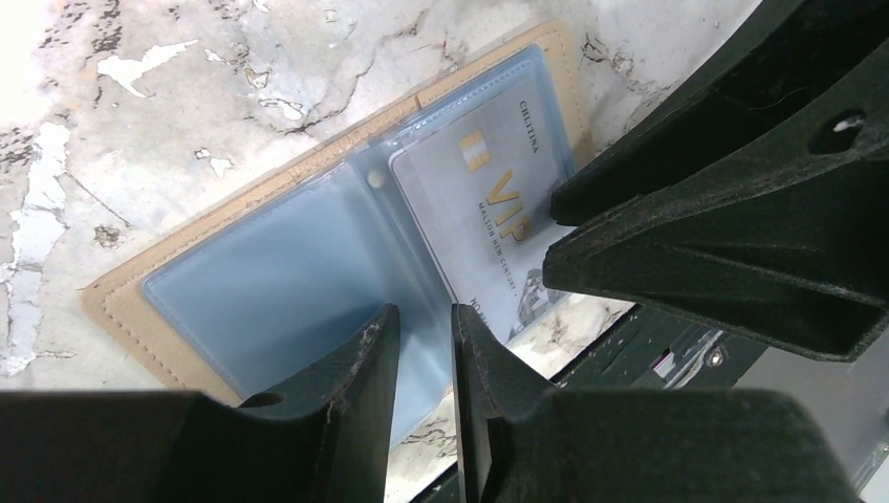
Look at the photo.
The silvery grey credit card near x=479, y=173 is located 4.9 centimetres from the end effector's fingertips.
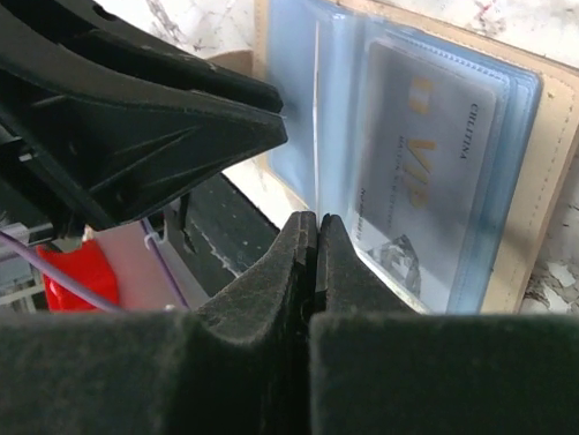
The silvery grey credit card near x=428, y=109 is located 5.1 centimetres from the end effector's fingertips.
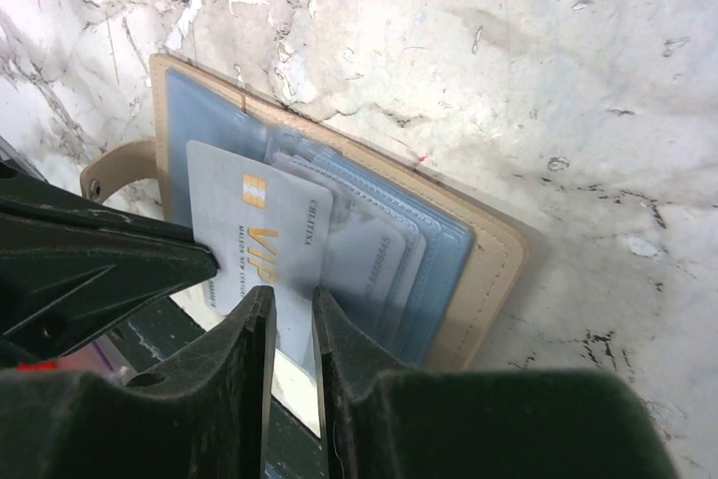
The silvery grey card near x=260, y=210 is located 3.2 centimetres from the end effector's fingertips.
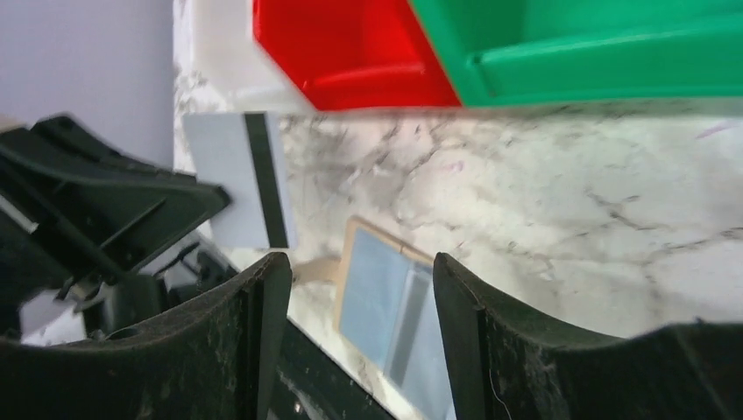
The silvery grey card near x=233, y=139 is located 10.8 centimetres from the end effector's fingertips.
